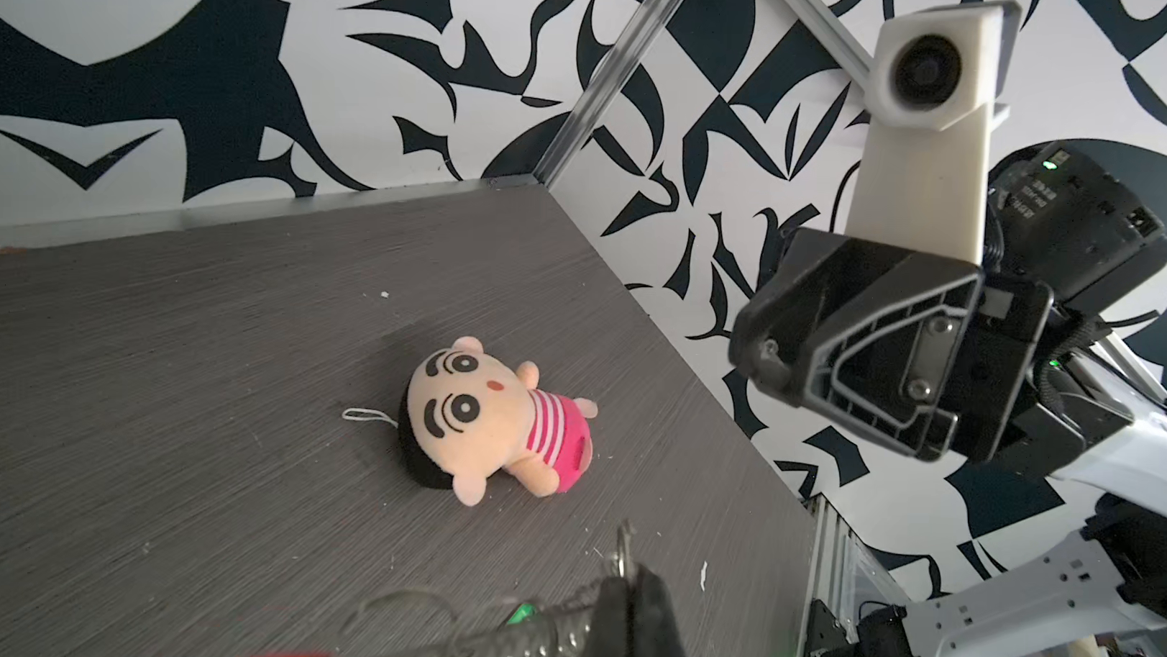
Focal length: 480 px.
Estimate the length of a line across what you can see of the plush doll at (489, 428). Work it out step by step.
True span ≈ 17.7 cm
Edge pixels: (406, 393), (585, 470)
Span in pixels = √((585 - 406)² + (470 - 393)²) = 195 px
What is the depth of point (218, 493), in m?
0.32
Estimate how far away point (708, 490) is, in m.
0.66
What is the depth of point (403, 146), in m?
0.59
